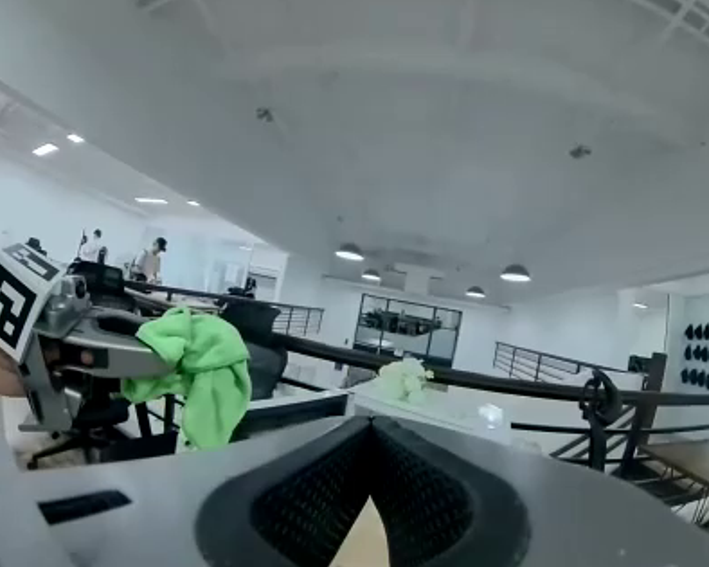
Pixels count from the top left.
Of point column 175, row 360 and point column 412, row 38, the lower depth value goes to point column 175, row 360.
From the look of it, point column 411, row 382 is 27 inches from the camera.
Measured in 3D, the distance from point column 315, row 411 to point column 412, row 38 is 115 inches.
Point column 524, row 427 sits 45 inches from the camera.
